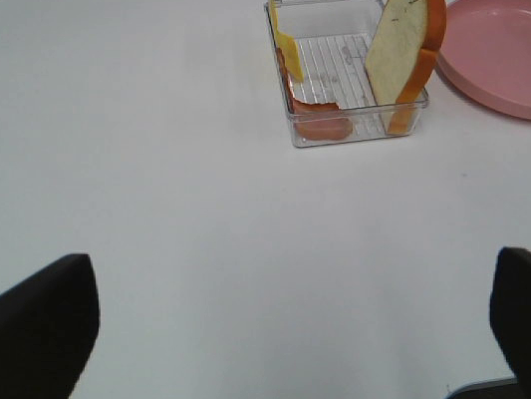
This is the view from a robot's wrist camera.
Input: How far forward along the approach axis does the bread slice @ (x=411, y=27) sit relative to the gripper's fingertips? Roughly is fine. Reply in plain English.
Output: Only counting the approach direction, the bread slice @ (x=411, y=27) is forward of the fingertip plane by 35 centimetres.
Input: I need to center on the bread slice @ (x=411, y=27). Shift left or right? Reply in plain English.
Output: In the photo, the bread slice @ (x=411, y=27) is found to the right of the gripper.
